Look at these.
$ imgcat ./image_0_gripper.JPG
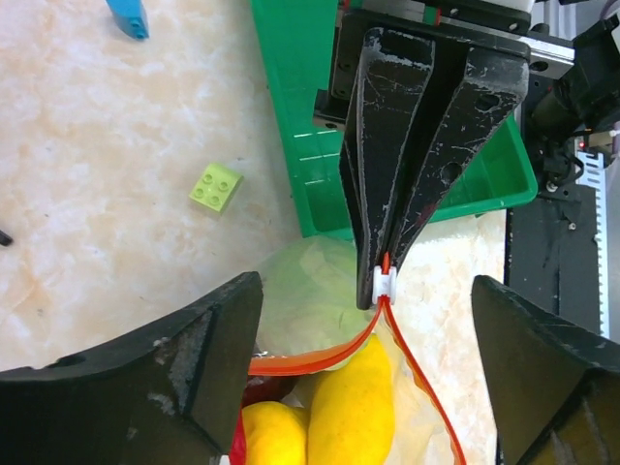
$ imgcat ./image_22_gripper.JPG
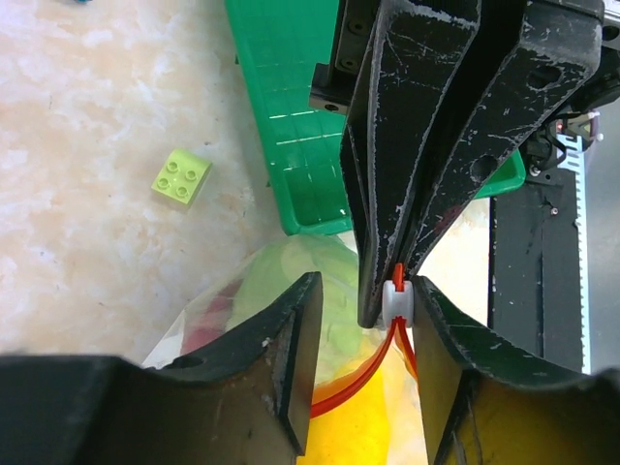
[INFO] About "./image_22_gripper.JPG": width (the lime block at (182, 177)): 0.032 m
